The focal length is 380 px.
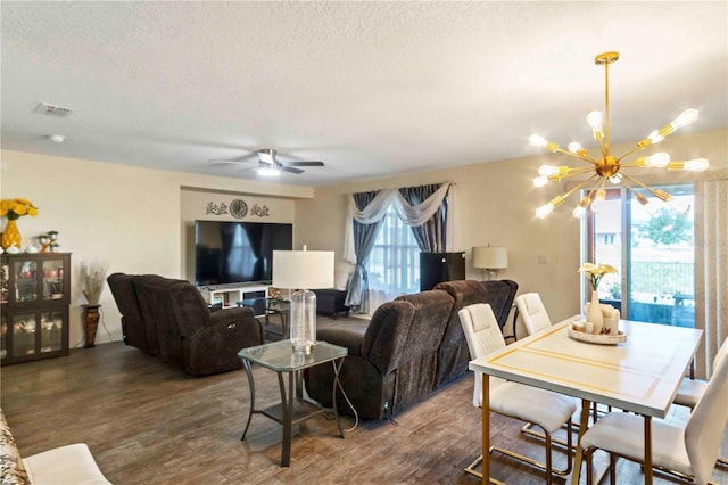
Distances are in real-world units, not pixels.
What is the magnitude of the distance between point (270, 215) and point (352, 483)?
20.3 ft

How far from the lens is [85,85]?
9.00 feet

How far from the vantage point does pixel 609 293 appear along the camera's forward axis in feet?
15.7

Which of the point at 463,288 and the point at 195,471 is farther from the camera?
the point at 463,288

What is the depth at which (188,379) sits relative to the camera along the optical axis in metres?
3.91

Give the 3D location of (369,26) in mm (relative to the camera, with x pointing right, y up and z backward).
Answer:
(27, 1128, -2006)

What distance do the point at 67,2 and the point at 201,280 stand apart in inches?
199

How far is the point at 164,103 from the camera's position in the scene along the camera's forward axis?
3070 mm

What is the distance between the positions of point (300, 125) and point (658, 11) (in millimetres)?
2723

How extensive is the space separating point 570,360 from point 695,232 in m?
2.91

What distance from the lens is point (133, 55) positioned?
7.53ft

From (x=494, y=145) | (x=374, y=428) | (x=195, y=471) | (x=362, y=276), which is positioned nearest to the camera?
(x=195, y=471)

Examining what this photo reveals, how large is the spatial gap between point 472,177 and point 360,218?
2140mm

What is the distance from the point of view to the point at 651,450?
173cm

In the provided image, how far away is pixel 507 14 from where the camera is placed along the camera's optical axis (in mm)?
1887

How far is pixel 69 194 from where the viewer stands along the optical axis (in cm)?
504

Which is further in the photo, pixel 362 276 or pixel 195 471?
pixel 362 276

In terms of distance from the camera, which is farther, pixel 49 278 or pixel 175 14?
pixel 49 278

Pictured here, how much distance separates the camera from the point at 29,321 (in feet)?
14.8

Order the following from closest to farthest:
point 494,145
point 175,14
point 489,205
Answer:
point 175,14
point 494,145
point 489,205

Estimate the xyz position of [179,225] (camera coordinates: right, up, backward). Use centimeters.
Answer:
(-292, 26, -605)

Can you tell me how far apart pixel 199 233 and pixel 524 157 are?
5100mm

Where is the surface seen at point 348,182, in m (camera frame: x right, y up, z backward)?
(-0.29, 1.12, -7.20)
